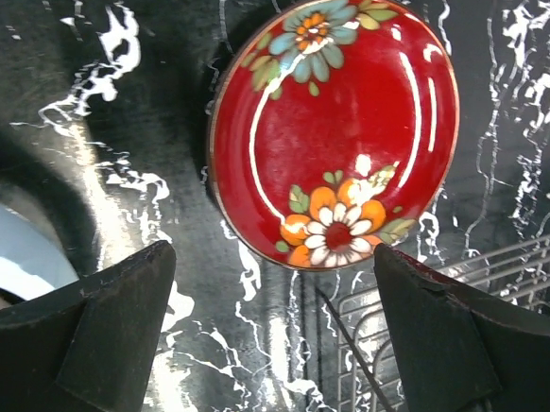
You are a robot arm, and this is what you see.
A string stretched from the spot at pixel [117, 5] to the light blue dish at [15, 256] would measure 116 millimeters.
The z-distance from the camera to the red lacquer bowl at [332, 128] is 215 millimeters.
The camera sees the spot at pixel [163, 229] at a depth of 212 millimeters.
